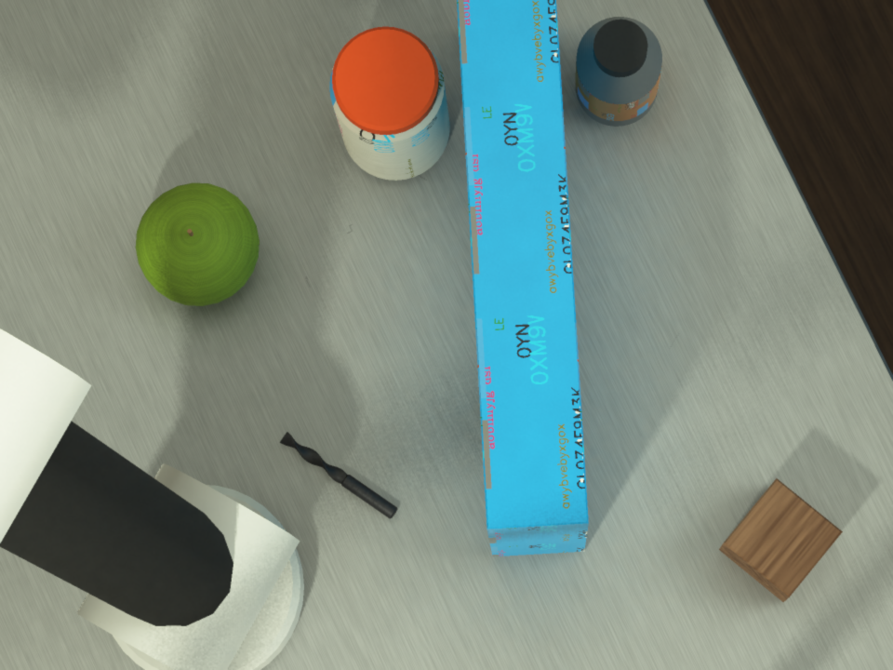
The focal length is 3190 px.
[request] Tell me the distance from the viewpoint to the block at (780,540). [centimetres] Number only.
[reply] 177
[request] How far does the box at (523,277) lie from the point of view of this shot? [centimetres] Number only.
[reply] 166
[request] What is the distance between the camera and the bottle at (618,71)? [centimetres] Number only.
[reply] 176
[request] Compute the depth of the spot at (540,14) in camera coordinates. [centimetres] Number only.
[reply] 168
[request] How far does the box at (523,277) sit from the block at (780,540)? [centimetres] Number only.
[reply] 23
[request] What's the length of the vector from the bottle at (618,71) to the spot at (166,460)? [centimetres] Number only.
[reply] 34
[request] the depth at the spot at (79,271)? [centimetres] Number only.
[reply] 185
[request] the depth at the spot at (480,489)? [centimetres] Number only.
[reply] 183
